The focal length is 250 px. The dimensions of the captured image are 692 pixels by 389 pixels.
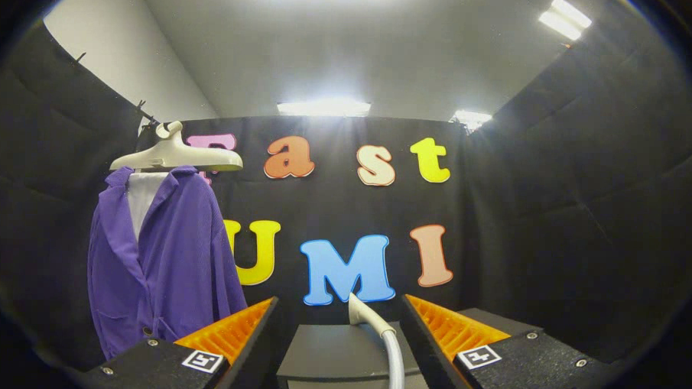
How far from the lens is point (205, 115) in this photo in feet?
7.117

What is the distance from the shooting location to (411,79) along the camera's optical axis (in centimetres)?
205.5

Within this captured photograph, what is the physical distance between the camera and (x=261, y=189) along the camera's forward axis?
0.995 meters

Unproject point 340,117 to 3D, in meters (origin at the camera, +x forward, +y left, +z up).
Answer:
(1.156, 0.025, 0.434)

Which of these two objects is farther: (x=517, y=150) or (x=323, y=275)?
(x=323, y=275)

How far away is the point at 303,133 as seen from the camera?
1.115 m

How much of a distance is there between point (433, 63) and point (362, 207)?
1.785 metres

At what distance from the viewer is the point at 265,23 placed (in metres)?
1.355

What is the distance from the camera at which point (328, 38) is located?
1.583 metres

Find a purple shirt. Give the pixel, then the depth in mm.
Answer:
[164,259], 349 mm

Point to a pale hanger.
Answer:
[178, 157]

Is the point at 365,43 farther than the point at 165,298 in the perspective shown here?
Yes

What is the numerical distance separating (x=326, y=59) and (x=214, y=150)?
1845 millimetres

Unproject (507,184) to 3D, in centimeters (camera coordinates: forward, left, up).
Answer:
(73.7, -57.3, 3.4)

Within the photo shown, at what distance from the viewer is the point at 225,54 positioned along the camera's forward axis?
5.328 feet

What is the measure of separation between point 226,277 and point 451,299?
82.9cm

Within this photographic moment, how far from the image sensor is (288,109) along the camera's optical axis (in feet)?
7.079

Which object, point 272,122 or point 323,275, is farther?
point 272,122

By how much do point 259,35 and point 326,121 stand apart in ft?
4.113
